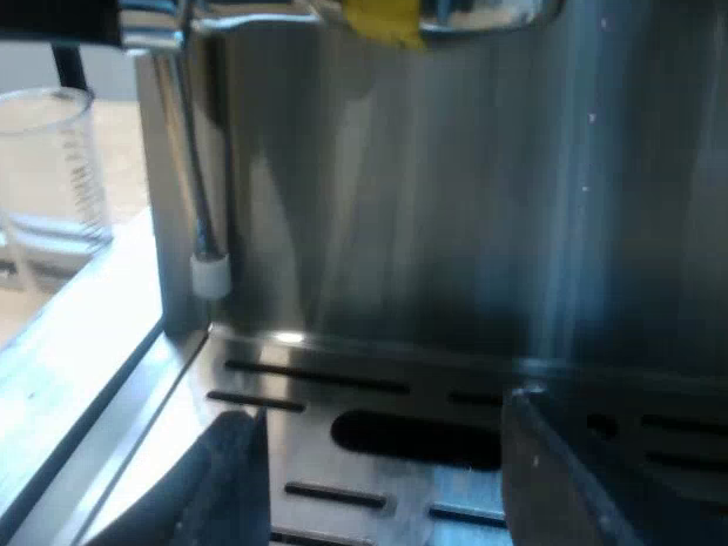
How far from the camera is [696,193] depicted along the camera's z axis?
0.210 metres

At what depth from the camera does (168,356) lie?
26.3 centimetres

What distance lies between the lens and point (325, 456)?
0.710 feet

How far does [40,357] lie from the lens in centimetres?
26.9

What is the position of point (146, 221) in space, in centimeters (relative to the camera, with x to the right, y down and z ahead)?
(-10.8, -2.6, 35.8)

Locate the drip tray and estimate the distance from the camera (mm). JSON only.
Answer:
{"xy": [373, 382], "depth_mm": 244}

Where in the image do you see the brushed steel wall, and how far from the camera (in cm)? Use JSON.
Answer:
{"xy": [456, 206], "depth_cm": 22.7}

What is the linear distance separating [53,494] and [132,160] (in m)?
0.376

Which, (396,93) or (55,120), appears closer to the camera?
(396,93)

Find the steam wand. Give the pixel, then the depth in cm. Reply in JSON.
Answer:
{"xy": [203, 229], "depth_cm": 24.1}

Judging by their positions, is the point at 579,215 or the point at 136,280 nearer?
the point at 579,215

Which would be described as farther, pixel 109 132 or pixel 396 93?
pixel 109 132

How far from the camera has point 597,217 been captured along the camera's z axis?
8.64 inches

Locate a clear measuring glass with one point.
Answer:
(52, 172)

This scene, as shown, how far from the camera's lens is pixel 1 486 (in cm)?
21.6

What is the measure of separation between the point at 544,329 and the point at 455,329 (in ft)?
0.099

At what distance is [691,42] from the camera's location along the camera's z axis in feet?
0.628

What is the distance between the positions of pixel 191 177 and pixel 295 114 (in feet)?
0.129

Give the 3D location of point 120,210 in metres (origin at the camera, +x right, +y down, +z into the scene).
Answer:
(-0.160, -0.041, 0.476)

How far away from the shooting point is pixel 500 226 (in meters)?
0.227

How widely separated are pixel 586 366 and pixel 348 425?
0.085 metres
